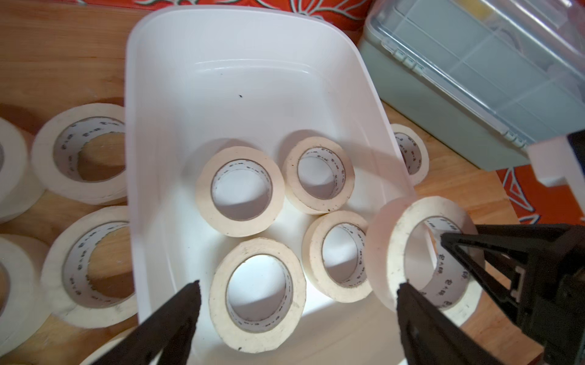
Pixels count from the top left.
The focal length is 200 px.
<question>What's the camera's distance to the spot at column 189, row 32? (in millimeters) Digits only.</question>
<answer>293</answer>
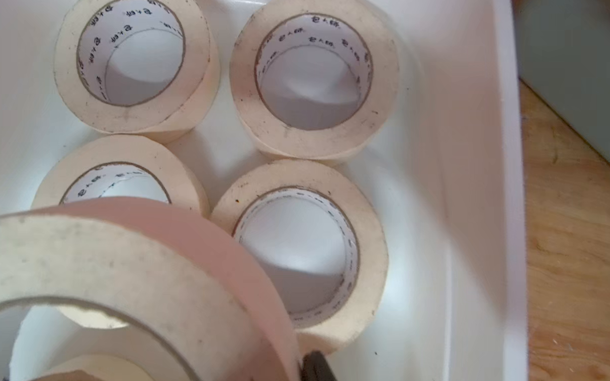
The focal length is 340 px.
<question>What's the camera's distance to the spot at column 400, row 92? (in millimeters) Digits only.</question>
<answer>269</answer>
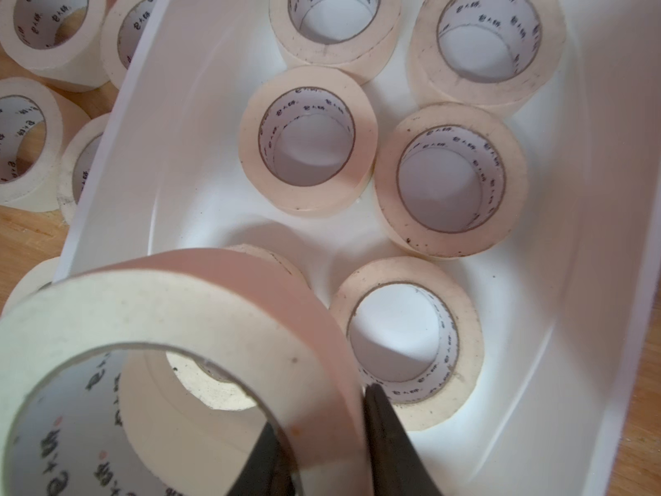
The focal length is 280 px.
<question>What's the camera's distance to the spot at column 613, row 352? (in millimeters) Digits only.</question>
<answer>147</answer>
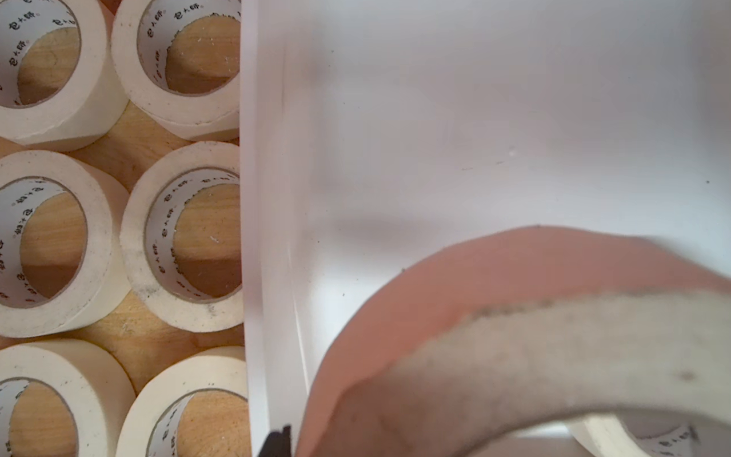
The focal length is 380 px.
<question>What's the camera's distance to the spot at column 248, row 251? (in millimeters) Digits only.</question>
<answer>179</answer>
